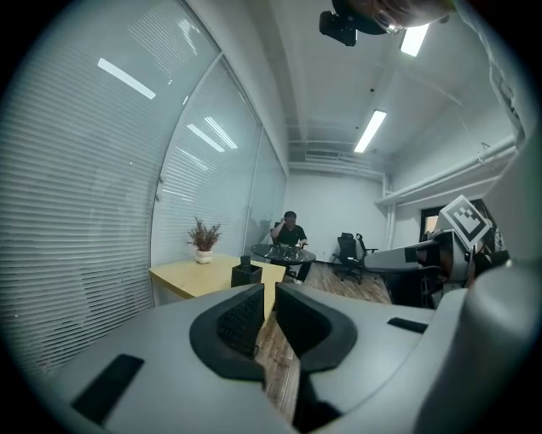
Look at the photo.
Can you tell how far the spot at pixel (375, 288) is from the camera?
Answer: 201.6 cm or so.
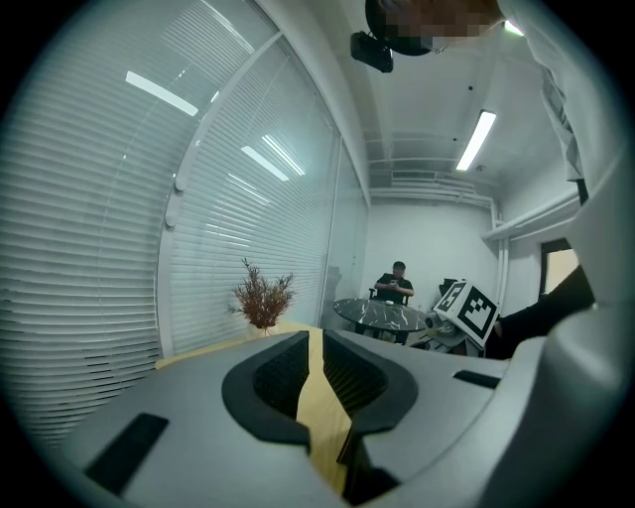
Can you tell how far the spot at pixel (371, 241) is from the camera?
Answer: 333.1 cm or so.
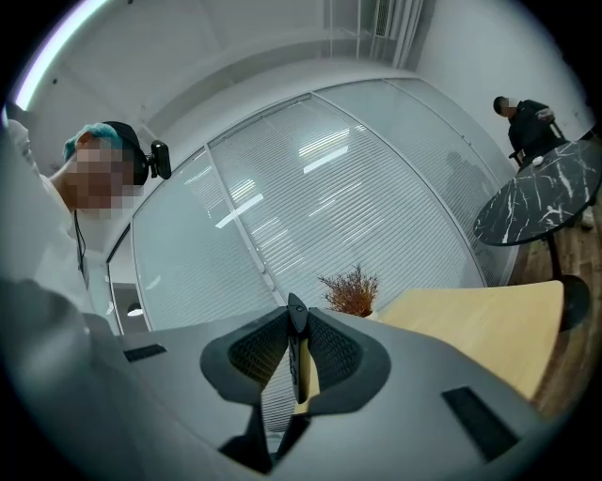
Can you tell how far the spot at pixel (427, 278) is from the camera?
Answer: 58.5 cm or so.
